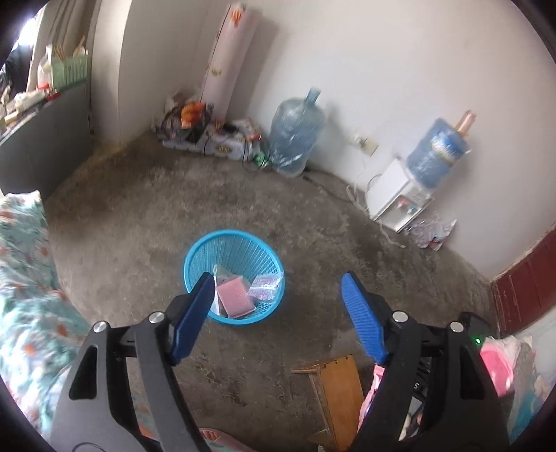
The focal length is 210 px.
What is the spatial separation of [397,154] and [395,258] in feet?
2.129

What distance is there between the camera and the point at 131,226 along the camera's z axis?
0.677 meters

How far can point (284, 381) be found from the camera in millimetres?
549

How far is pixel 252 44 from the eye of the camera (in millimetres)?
904

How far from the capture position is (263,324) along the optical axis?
65.7 cm

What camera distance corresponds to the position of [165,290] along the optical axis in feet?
1.967

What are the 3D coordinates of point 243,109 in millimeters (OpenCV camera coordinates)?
(-233, -715, 1213)

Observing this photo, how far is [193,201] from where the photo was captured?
2.822 ft

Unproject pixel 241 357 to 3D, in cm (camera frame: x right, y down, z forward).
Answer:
(-11.9, 42.4, 55.9)

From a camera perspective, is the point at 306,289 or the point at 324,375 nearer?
the point at 324,375

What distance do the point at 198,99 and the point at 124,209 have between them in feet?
2.444

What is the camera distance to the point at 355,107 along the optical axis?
1051mm

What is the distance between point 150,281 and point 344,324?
739 mm

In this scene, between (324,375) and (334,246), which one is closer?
(324,375)

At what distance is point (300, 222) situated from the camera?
101.3 centimetres

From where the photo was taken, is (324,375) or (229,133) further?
(229,133)

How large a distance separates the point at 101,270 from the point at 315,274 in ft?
2.733

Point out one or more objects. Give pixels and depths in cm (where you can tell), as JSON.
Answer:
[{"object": "wooden stool", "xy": [337, 393], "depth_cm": 41.4}, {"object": "grey cabinet", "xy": [42, 146]}, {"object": "crumpled clear wrapper", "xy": [266, 285]}, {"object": "light blue mesh wastebasket", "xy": [209, 247]}]
